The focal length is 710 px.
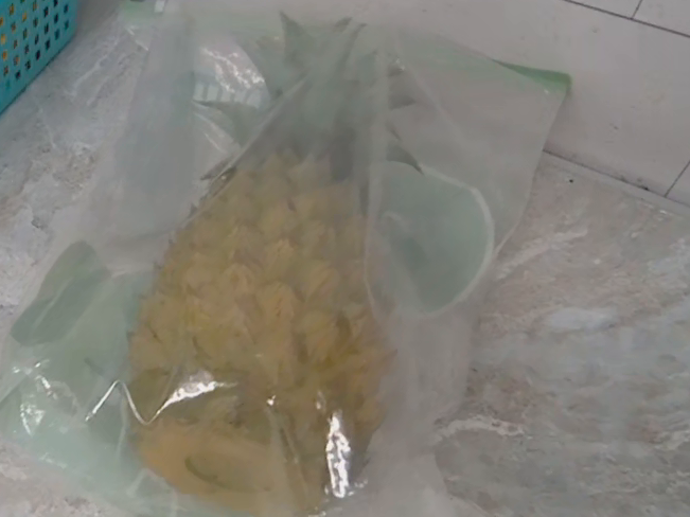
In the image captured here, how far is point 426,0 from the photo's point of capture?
453mm

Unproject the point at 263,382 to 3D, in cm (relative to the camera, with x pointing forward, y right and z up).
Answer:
(26.4, -3.1, -4.3)

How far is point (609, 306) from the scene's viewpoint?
43.5cm

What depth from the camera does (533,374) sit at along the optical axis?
1.338 ft

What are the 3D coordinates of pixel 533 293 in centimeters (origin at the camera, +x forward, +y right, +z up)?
(43.5, 9.5, -2.1)

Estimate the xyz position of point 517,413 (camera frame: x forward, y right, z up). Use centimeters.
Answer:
(39.4, 8.1, -7.5)

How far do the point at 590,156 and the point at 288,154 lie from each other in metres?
0.213

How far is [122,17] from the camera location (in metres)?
0.531

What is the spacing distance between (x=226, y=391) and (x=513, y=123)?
0.283 metres

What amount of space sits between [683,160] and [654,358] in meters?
0.110

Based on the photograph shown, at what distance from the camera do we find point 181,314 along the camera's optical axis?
283 mm

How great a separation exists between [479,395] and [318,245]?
0.461 ft

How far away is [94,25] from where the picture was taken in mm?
527

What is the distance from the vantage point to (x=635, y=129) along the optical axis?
1.527ft

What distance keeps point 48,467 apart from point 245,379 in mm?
154

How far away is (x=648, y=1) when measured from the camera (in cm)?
41.3

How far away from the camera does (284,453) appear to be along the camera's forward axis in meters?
0.266

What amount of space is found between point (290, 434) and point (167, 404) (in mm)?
48
